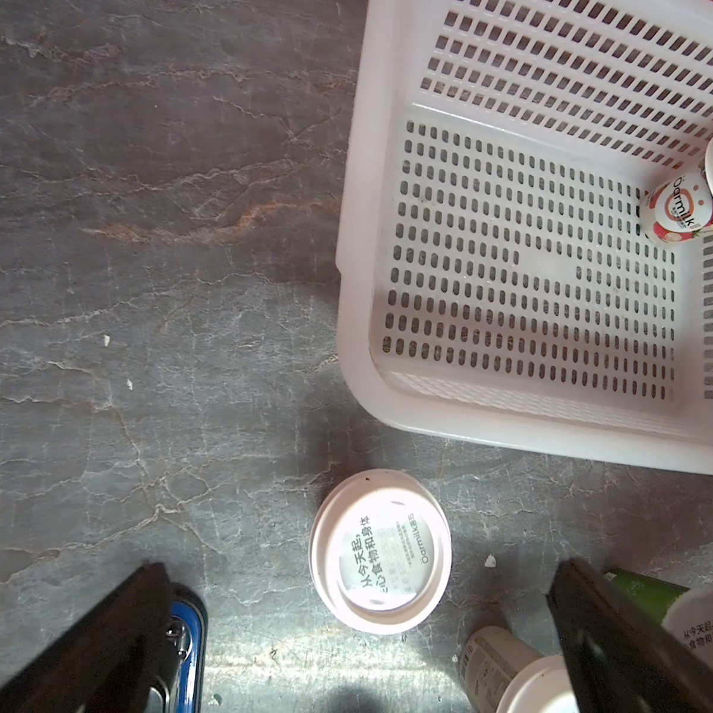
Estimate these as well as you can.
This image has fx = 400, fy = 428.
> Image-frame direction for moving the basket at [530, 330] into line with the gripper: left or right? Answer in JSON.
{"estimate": "left"}
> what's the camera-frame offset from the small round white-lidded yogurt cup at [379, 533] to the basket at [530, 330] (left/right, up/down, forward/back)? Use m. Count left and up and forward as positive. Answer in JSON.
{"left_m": -0.119, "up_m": 0.102, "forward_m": 0.102}
